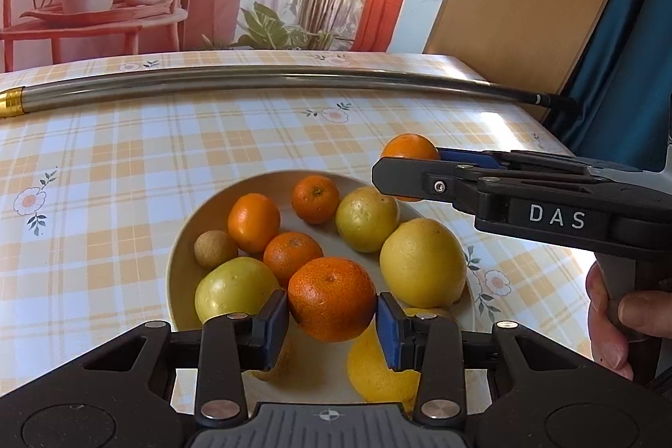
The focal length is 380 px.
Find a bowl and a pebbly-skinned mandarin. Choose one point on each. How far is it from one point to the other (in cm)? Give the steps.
Bowl: pixel (177, 257), depth: about 20.9 cm
Pebbly-skinned mandarin: pixel (331, 298), depth: about 13.5 cm
Difference across the image: about 9.1 cm
Depth difference = 20.9 - 13.5 = 7.4 cm
Distance = sqrt(difference across the image^2 + depth difference^2) = sqrt(9.1^2 + 7.4^2) = 11.7 cm
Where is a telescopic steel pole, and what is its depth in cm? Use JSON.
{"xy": [262, 80], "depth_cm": 40.3}
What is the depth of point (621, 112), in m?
0.485
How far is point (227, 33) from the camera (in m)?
0.747
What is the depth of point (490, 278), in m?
0.294
